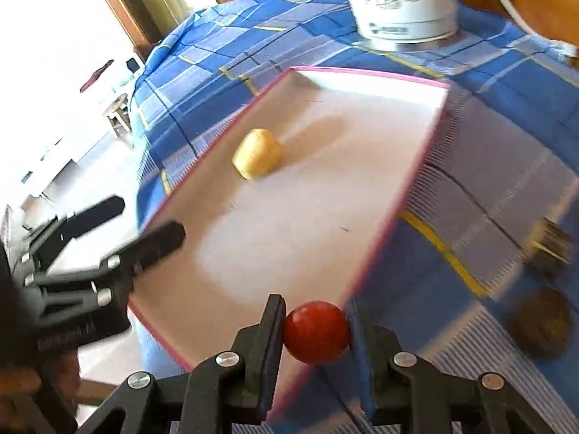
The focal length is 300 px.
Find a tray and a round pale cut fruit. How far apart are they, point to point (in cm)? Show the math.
Tray: pixel (301, 232), depth ≈ 22.0 cm
Round pale cut fruit: pixel (258, 154), depth ≈ 24.4 cm
Gap in the image plane ≈ 7.6 cm
Depth gap = 24.4 − 22.0 = 2.4 cm
Distance = √(gap in the image plane² + depth gap²) = √(7.6² + 2.4²) = 8.0 cm
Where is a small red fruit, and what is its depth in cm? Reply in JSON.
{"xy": [314, 329], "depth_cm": 10.5}
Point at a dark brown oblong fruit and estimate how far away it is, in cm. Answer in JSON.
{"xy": [538, 325], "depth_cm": 12.5}
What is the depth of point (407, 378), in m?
0.07
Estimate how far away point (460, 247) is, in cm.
18.2
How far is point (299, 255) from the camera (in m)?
0.21
